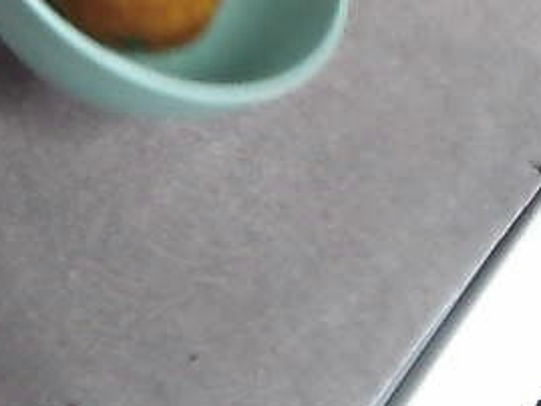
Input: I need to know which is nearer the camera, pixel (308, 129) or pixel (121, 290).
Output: Pixel (121, 290)
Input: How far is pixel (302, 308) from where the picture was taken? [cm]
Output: 35.5 cm
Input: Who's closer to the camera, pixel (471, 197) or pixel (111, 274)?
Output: Pixel (111, 274)
